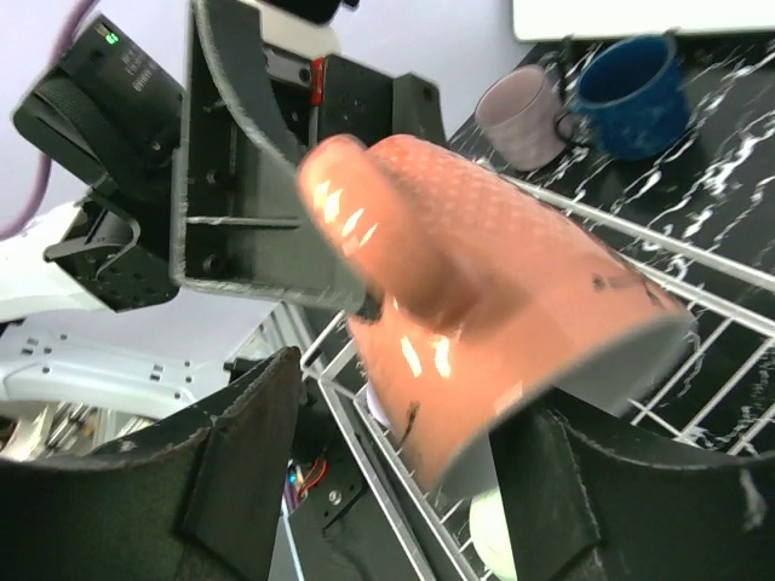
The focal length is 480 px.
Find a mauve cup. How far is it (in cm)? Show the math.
Pixel: (517, 109)
Edges: (500, 80), (551, 160)
Size in pixels = √((551 − 500)² + (160 − 80)²) = 95 px
Actual size ≈ 11.4 cm
Distance = focal length × actual size ÷ size in pixels = 480 × 11.4 ÷ 95 = 57.6 cm
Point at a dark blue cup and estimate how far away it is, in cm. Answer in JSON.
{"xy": [631, 103], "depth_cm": 42.2}
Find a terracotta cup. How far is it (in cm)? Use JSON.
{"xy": [506, 303], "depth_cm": 10.0}
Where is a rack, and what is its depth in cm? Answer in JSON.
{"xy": [445, 515], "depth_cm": 41.8}
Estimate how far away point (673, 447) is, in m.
0.070
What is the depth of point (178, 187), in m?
0.160
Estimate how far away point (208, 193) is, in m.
0.163
